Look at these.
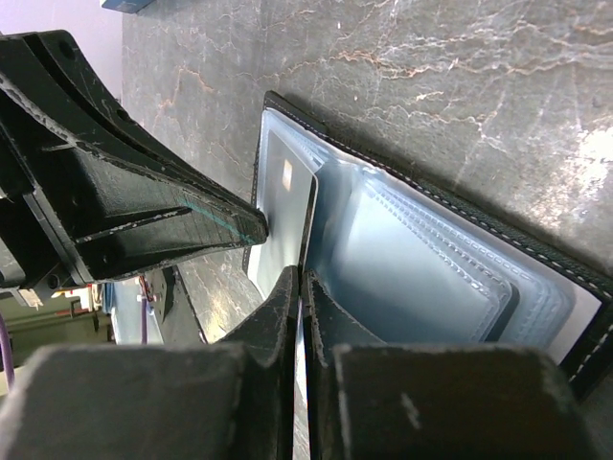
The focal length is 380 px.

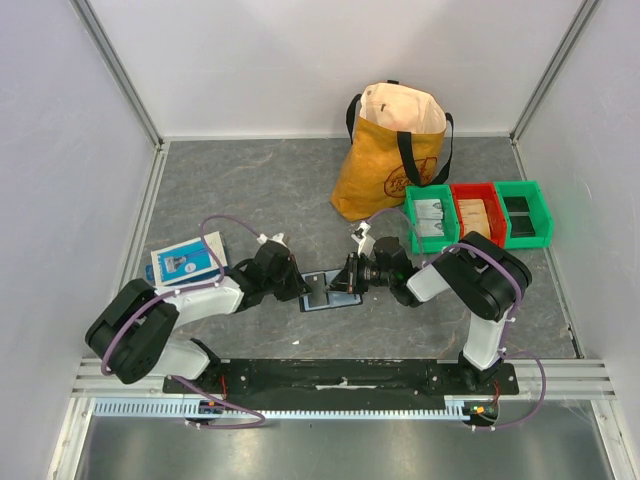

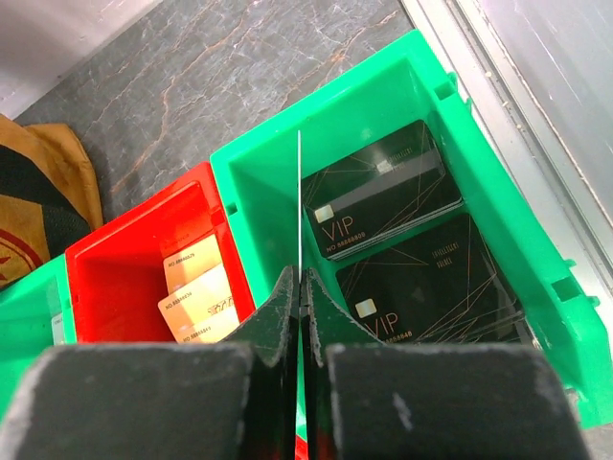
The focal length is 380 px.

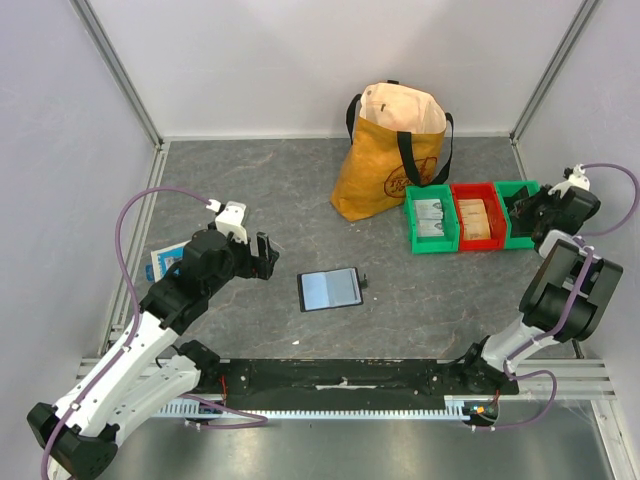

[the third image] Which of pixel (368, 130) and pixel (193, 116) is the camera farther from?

Pixel (193, 116)

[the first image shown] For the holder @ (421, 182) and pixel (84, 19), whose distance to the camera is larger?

Pixel (84, 19)

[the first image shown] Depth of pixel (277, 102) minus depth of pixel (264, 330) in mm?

82 mm

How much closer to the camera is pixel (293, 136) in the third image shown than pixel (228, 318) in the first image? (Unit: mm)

69 mm

